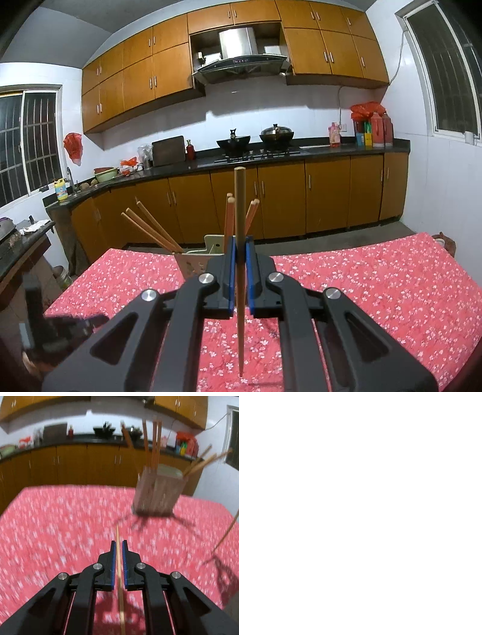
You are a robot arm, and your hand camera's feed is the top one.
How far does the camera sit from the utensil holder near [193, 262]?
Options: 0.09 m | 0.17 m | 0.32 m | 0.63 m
0.32 m
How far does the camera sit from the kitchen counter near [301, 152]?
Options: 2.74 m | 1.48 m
1.48 m
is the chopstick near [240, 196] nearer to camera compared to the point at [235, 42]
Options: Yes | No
Yes
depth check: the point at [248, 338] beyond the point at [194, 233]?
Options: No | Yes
No
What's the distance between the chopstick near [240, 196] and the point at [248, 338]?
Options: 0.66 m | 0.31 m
0.31 m
